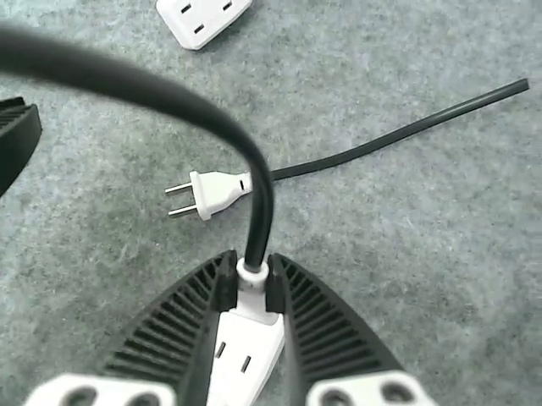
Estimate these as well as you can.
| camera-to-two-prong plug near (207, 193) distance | 20.6 centimetres. |
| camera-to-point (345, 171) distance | 21.7 centimetres. |
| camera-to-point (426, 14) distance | 25.3 centimetres. |
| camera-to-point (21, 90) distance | 27.1 centimetres. |
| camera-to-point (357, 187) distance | 21.2 centimetres. |
